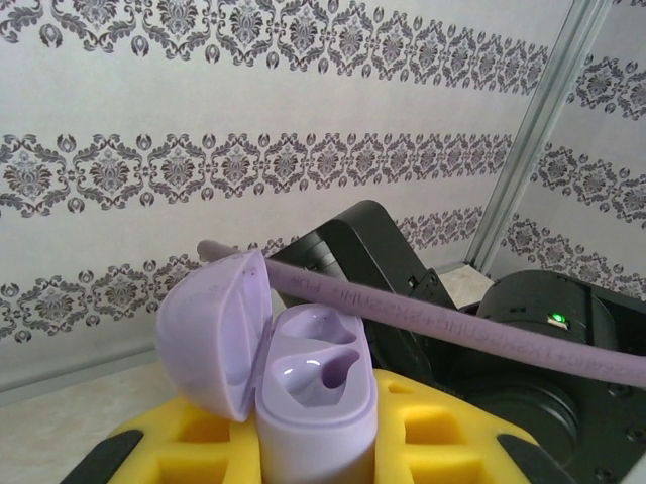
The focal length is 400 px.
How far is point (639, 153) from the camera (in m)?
0.56
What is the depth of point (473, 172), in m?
0.66
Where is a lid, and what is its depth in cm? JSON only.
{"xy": [214, 318], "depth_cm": 6.2}
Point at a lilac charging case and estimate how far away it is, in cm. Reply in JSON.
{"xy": [304, 367], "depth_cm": 7.6}
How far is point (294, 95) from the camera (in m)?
0.41
